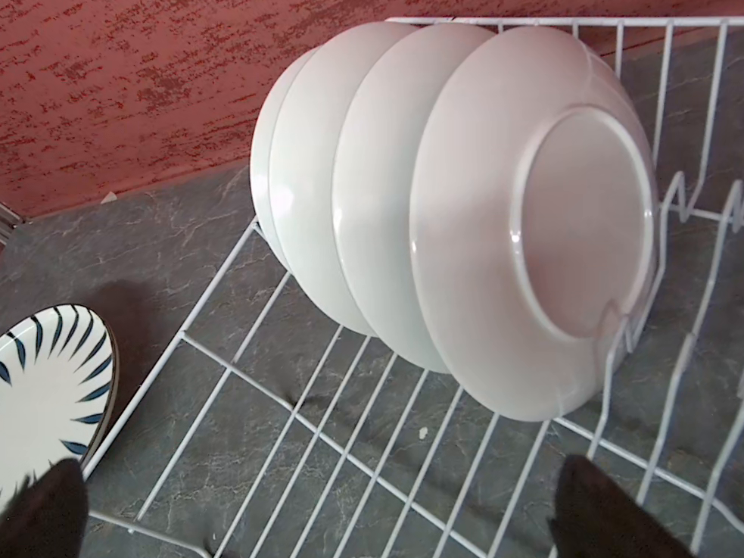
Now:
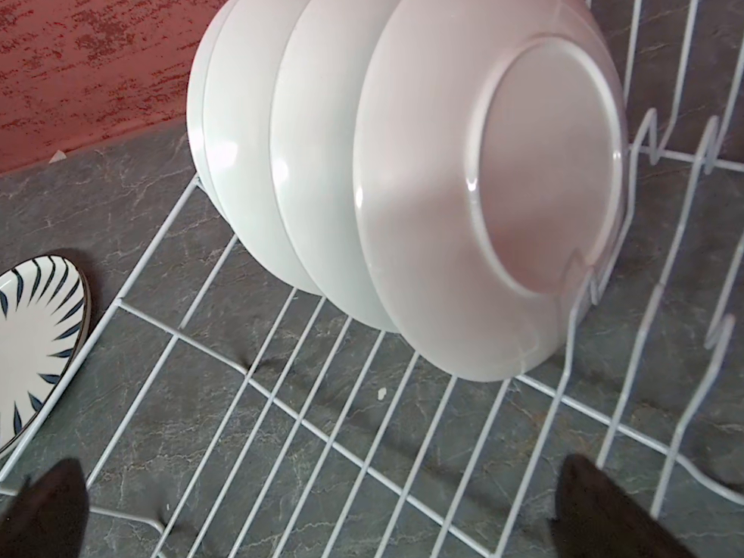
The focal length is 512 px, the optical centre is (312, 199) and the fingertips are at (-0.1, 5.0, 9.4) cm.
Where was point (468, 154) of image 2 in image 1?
[512, 208]
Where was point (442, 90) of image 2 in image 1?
[488, 151]
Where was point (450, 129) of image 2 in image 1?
[496, 185]
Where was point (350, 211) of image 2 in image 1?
[404, 255]
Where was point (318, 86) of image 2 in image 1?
[376, 143]
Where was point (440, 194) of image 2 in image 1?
[487, 243]
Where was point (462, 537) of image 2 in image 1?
out of view
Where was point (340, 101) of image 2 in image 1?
[397, 157]
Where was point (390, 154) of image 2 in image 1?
[442, 205]
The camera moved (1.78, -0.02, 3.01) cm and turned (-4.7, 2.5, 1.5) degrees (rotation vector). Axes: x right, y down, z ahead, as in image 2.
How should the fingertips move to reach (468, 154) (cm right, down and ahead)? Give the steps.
Same point in image 1: (512, 208)
Lens distortion: small
Without the rotation = (512, 208) rotated by (4.7, -2.5, -1.5) degrees = (487, 161)
Shift in x = 487 − 468 = 19 px
Pixels from centre = 487 − 312 = 175 px
Depth = (focal length × move right − pixels from centre × move ahead) / shift = (512 × 1.78 − 175 × 3.01) / 19 = (911.36 − 526.75) / 19 = 384.61 / 19 = 20.2 cm
Right of the camera = (x − centre x) × depth / focal length = (468 − 312) × 20.2 / 512 = 6.2 cm
Down from the camera = (y − centre y) × depth / focal length = (154 − 199) × 20.2 / 512 = -1.8 cm
Offset = (right, down, depth) − fingertips = (6.2, -1.8, 20.2) − (-0.1, 5.0, 9.4) = (6.3, -6.8, 10.8) cm
Between the fingers? no
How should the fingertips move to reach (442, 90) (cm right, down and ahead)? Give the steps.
Same point in image 1: (488, 151)
Lens distortion: small
Without the rotation = (488, 151) rotated by (4.7, -2.5, -1.5) degrees = (463, 105)
Shift in x = 463 − 442 = 21 px
Pixels from centre = 463 − 312 = 151 px
Depth = (focal length × move right − pixels from centre × move ahead) / shift = (512 × 1.78 − 151 × 3.01) / 21 = (911.36 − 454.51) / 21 = 456.85 / 21 = 21.8 cm
Right of the camera ≈ 5.5 cm
Down from the camera ≈ -4.3 cm
Offset = (right, down, depth) − fingertips = (5.5, -4.3, 21.8) − (-0.1, 5.0, 9.4) = (5.6, -9.3, 12.4) cm
Between the fingers? no
